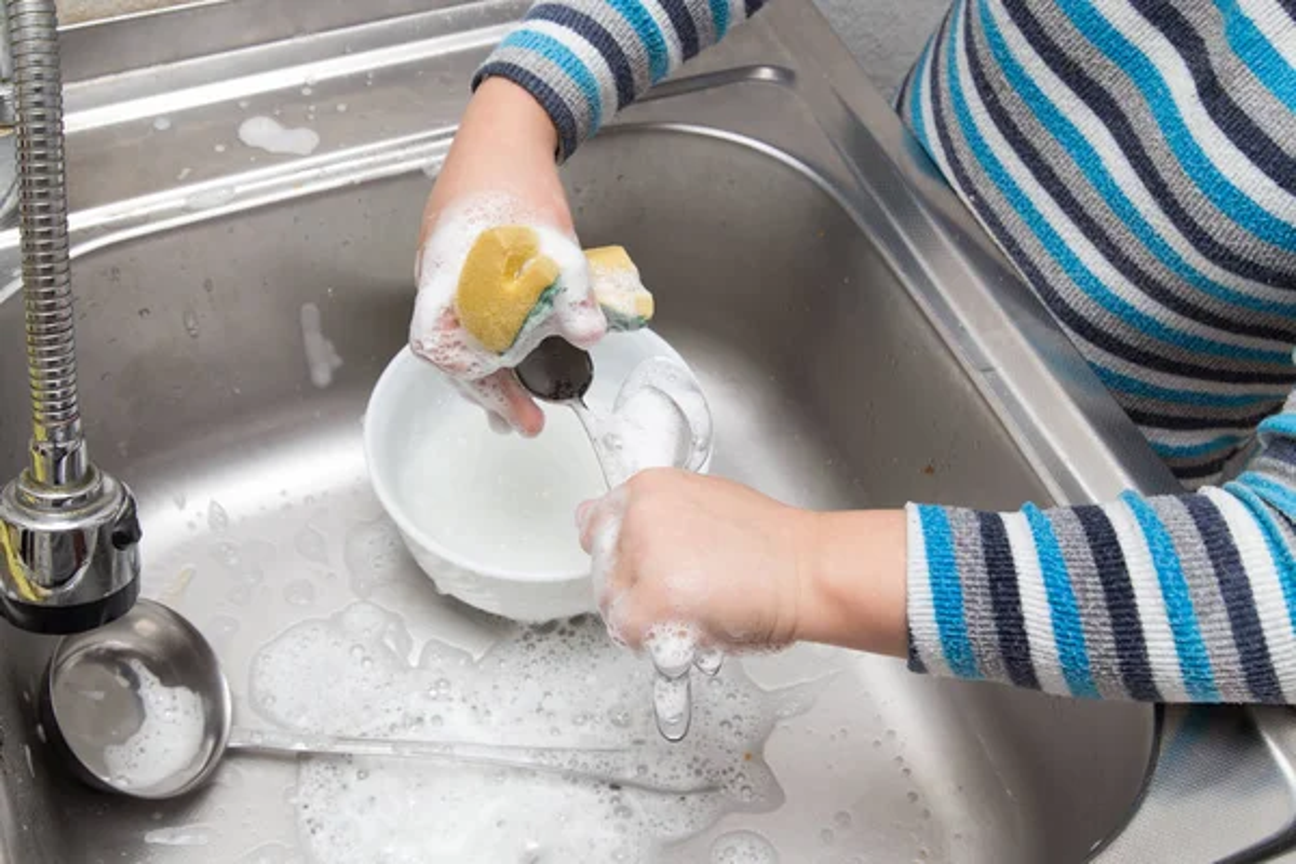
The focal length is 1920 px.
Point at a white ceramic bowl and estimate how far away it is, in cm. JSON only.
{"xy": [493, 484], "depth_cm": 87.8}
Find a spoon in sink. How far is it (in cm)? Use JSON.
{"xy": [182, 718], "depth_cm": 80.4}
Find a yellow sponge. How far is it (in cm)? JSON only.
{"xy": [532, 286], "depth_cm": 69.2}
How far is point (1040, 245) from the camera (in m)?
0.851
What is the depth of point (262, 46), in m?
0.891
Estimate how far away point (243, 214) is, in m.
0.849
